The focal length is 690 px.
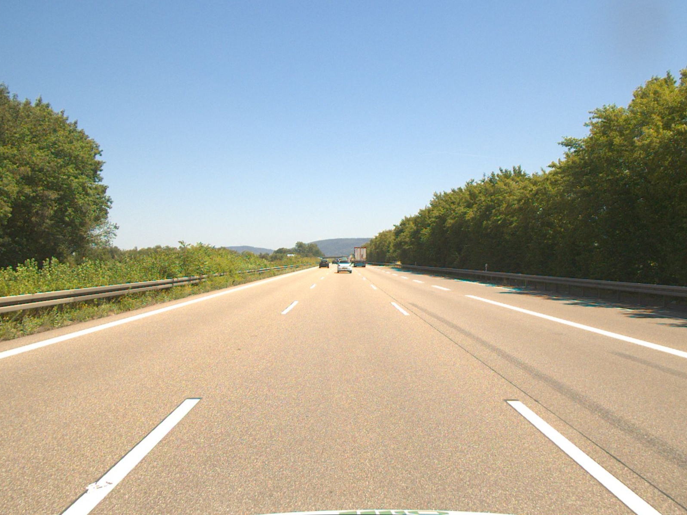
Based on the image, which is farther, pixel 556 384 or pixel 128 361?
pixel 128 361

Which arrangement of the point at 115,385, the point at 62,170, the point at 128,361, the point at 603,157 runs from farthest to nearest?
the point at 62,170 > the point at 603,157 > the point at 128,361 > the point at 115,385

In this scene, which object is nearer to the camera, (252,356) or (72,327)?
(252,356)

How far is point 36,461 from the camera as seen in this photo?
205 inches

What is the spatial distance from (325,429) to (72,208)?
6727 centimetres

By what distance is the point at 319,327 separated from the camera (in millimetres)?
15320

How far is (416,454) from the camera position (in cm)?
543

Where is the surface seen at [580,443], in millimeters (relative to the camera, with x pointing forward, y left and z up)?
(5745, -1975, -1477)

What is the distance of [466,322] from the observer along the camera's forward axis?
673 inches

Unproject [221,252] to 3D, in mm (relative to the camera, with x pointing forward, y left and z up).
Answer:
(45122, 7872, 305)

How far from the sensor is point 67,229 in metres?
78.3

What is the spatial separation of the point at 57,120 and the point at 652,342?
223 feet

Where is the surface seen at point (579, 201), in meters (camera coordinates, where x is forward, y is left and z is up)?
(35.67, -12.23, 2.78)

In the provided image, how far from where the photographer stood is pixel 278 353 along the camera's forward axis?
1126 centimetres

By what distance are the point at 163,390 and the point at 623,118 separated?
1019 inches

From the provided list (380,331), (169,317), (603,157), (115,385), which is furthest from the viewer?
(603,157)

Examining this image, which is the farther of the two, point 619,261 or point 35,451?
point 619,261

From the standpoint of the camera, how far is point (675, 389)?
26.9ft

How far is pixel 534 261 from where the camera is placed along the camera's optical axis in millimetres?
47656

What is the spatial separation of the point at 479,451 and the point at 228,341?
7932 millimetres

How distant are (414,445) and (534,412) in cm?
186

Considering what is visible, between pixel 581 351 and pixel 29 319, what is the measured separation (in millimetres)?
10551

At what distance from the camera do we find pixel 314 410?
273 inches
